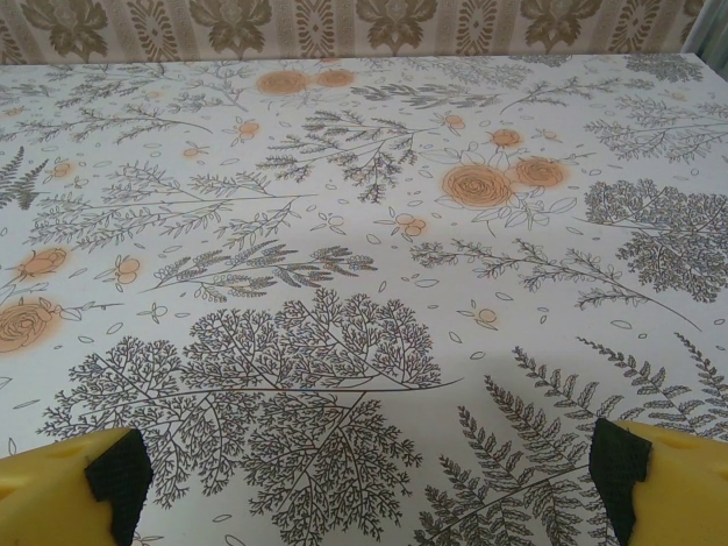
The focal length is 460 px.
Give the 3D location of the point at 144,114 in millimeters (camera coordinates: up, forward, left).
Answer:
(113, 321, 156)

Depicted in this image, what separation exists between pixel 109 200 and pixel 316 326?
0.153 meters

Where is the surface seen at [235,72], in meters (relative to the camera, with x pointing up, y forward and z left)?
(0.160, 0.361, 0.103)

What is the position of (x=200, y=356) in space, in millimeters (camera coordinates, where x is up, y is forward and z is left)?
(-35, 192, 69)

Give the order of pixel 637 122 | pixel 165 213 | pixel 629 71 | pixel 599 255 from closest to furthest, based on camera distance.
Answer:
1. pixel 599 255
2. pixel 165 213
3. pixel 637 122
4. pixel 629 71

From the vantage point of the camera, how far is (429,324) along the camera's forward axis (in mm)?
202

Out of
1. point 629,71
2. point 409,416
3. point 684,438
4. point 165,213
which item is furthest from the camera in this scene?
point 629,71

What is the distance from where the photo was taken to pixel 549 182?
267mm

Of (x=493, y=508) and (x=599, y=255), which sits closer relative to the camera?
(x=493, y=508)

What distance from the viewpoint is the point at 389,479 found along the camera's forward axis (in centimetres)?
15.9

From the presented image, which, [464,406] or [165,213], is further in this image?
[165,213]

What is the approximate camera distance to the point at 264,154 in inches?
11.32

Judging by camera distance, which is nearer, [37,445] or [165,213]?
[37,445]

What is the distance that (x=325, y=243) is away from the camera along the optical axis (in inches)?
9.25

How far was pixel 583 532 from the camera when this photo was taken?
14.7 cm

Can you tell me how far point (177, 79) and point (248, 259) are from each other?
0.694ft

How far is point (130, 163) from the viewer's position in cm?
28.3

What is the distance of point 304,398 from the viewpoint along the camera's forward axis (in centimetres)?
17.9

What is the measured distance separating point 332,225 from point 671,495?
0.640 ft

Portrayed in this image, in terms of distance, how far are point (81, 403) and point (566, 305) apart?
210mm

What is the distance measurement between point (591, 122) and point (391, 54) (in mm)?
194

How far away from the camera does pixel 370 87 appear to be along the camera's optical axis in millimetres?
342

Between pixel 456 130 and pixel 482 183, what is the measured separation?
5.6 cm
